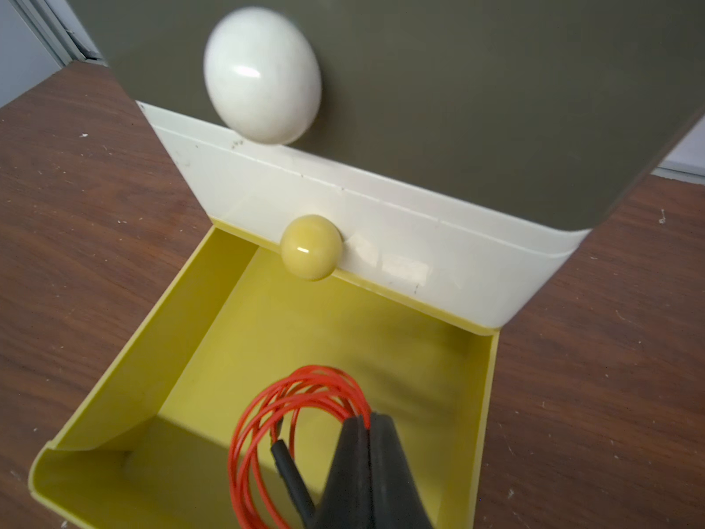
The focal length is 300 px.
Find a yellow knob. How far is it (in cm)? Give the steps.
Position in the image: (310, 245)
Opposite edges: (298, 277), (323, 217)
Size in pixels = sqrt((323 - 298)**2 + (277 - 217)**2) = 65 px
Real size ~ 2.8 cm
Distance from the camera = focal length * real size / size in pixels = 300 * 2.8 / 65 = 12.9 cm
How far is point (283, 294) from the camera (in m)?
0.240
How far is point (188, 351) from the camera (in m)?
0.211
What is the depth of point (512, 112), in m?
0.074
